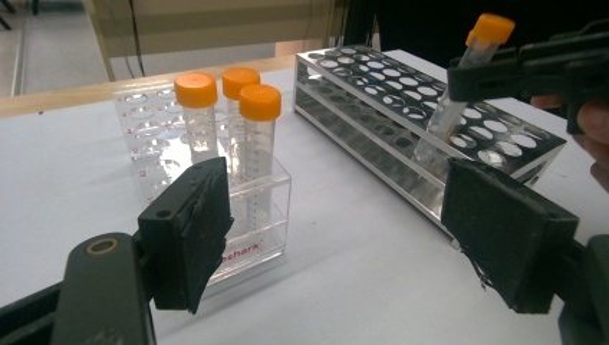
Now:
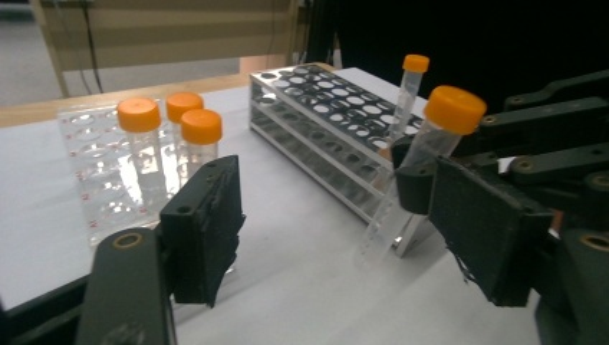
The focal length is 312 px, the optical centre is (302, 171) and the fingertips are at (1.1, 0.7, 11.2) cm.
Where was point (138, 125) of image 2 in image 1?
[196, 101]
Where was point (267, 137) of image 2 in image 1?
[312, 120]
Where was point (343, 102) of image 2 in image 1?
[396, 83]
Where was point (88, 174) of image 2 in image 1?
[143, 152]
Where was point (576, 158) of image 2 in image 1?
out of view
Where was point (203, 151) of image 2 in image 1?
[259, 129]
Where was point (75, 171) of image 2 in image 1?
[131, 149]
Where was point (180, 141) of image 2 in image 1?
[235, 119]
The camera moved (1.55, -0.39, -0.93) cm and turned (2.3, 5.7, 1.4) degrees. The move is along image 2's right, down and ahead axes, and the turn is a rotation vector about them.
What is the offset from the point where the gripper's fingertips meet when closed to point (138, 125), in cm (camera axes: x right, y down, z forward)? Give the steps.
In image 1: (196, 101)
Lens distortion: small
Corrected for the turn = (196, 101) rotated by (-2.3, -5.7, -1.4) degrees = (159, 115)
Disparity in x = 159 - 138 = 21 px
Pixels from centre = 159 - 302 = -143 px
Depth = (focal length * move right - pixels from centre * move ahead) / disparity = (312 * 1.55 - (-143) * (-0.93)) / 21 = (483.6 - 132.99) / 21 = 350.61 / 21 = 16.7 cm
Right of the camera = (x - centre x) * depth / focal length = (138 - 302) * 16.7 / 312 = -8.8 cm
Down from the camera = (y - centre y) * depth / focal length = (125 - 171) * 16.7 / 312 = -2.5 cm
Offset = (right, down, depth) - fingertips = (-8.8, -2.5, 16.7) - (1.1, 0.7, 11.2) = (-9.9, -3.2, 5.5) cm
Between the fingers? no
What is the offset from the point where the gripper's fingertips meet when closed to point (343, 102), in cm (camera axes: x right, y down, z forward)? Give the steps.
In image 1: (396, 83)
Lens distortion: small
Corrected for the turn = (396, 83) rotated by (-2.3, -5.7, -1.4) degrees = (360, 96)
Disparity in x = 360 - 343 = 17 px
Pixels from centre = 360 - 302 = 58 px
Depth = (focal length * move right - pixels from centre * move ahead) / disparity = (312 * 1.55 - 58 * (-0.93)) / 17 = (483.6 - (-53.94)) / 17 = 537.54 / 17 = 31.6 cm
Right of the camera = (x - centre x) * depth / focal length = (343 - 302) * 31.6 / 312 = 4.2 cm
Down from the camera = (y - centre y) * depth / focal length = (102 - 171) * 31.6 / 312 = -7.0 cm
Offset = (right, down, depth) - fingertips = (4.2, -7.0, 31.6) - (1.1, 0.7, 11.2) = (3.1, -7.7, 20.4) cm
Between the fingers? no
